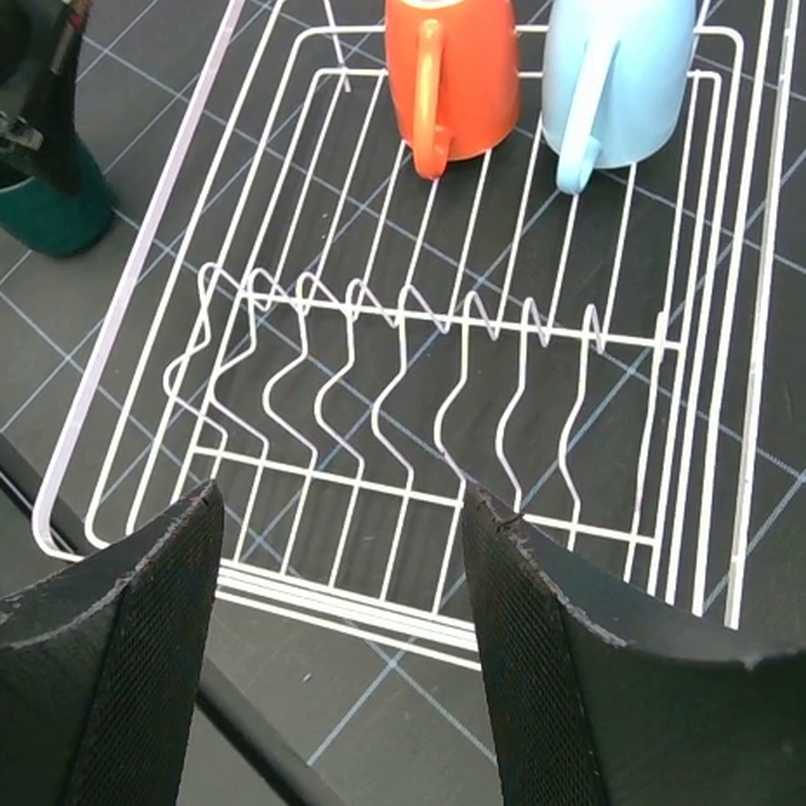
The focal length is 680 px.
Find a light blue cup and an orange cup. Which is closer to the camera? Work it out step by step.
Light blue cup: pixel (615, 52), depth ≈ 34.2 cm
Orange cup: pixel (452, 61), depth ≈ 37.7 cm
Compare the depths: 34.2 < 37.7
Closer to the camera: light blue cup
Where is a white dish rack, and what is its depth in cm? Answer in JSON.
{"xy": [284, 308], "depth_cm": 46.6}
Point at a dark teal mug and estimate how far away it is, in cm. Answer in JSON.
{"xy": [56, 224], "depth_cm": 49.3}
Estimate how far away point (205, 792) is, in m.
0.374
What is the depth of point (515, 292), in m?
0.429
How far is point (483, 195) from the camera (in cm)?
45.7
